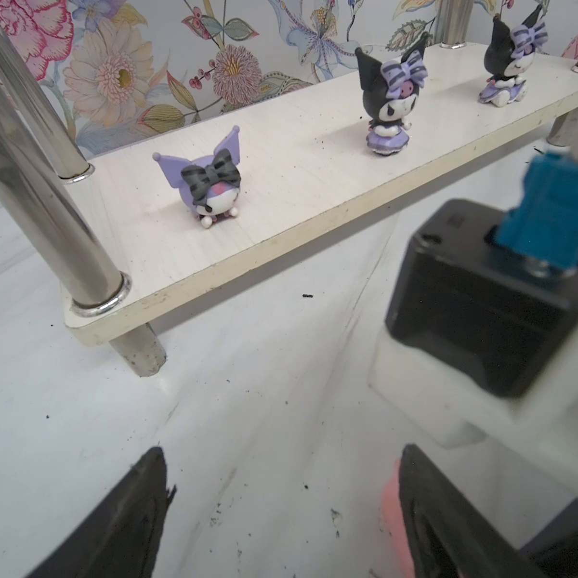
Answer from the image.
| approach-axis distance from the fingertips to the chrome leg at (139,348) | 99 millimeters |
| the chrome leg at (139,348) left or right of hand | left |
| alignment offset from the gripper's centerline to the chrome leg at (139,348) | 86 millimeters to the left, then 35 millimeters down |
